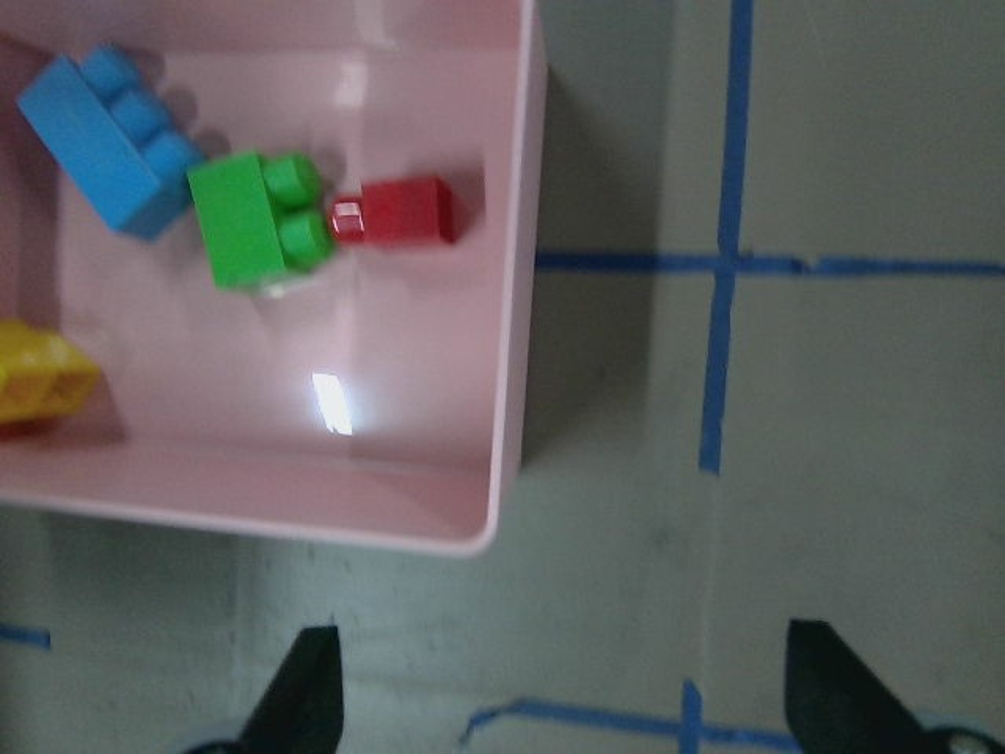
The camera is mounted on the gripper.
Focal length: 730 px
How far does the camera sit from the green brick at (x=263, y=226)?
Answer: about 35.8 cm
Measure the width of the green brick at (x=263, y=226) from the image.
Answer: about 5.7 cm
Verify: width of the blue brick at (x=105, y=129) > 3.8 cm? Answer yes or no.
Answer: yes
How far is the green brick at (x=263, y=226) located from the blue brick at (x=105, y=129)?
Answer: about 10.3 cm
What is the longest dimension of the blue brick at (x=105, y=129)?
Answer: about 9.9 cm
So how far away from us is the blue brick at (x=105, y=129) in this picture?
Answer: about 37.4 cm
